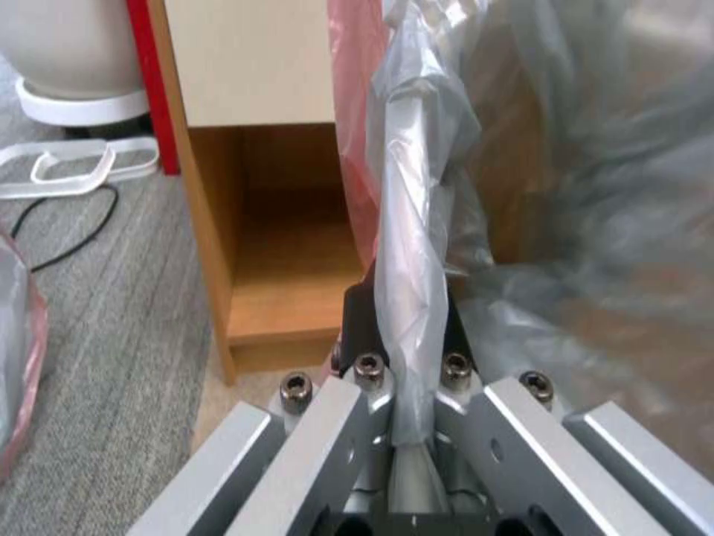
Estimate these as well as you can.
Which is at less depth: the spot at pixel (331, 292) or the spot at pixel (259, 208)?
A. the spot at pixel (331, 292)
B. the spot at pixel (259, 208)
A. the spot at pixel (331, 292)
Which has the larger depth value, the spot at pixel (186, 23) or the spot at pixel (297, 138)?
A. the spot at pixel (186, 23)
B. the spot at pixel (297, 138)
B. the spot at pixel (297, 138)
depth of the spot at pixel (97, 62)
A. 11.0 centimetres
B. 81.8 centimetres
C. 21.4 centimetres
D. 41.9 centimetres
B. 81.8 centimetres
Estimate depth: the spot at pixel (247, 170).
A. 249.9 centimetres
B. 129.6 centimetres
C. 67.2 centimetres
C. 67.2 centimetres
If I'm looking through this camera, how far away is the spot at pixel (129, 145)?
A. 90.3 centimetres
B. 169.5 centimetres
C. 318.1 centimetres
A. 90.3 centimetres
